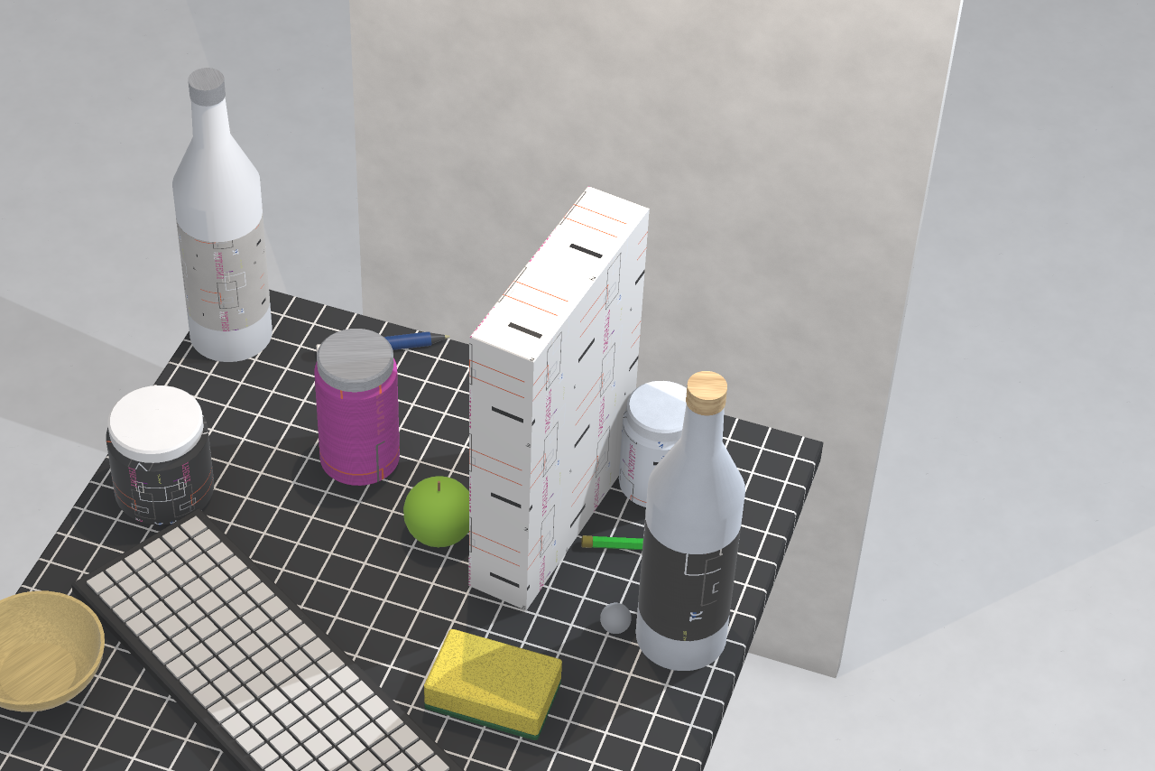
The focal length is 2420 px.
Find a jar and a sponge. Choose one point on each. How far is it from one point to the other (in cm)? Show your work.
Jar: pixel (159, 454), depth ≈ 201.4 cm
Sponge: pixel (493, 684), depth ≈ 193.6 cm
Offset across the image ≈ 33.5 cm
Depth offset = 201.4 − 193.6 = 7.8 cm
Total distance = √(offset across the image² + depth offset²) = √(33.5² + 7.8²) = 34.4 cm
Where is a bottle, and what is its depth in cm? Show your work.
Pixel: (691, 537)
Opposite edges: (645, 516), (740, 525)
Size in pixels = √((740 − 645)² + (525 − 516)²) = 95 px
Actual size ≈ 7.4 cm
Depth = focal length × actual size / size in pixels = 2420 × 7.4 / 95 = 188.5 cm
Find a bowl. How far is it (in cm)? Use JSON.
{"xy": [46, 649], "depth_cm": 197.9}
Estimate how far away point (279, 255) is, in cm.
343.1
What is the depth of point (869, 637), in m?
2.993
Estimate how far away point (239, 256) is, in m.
2.128
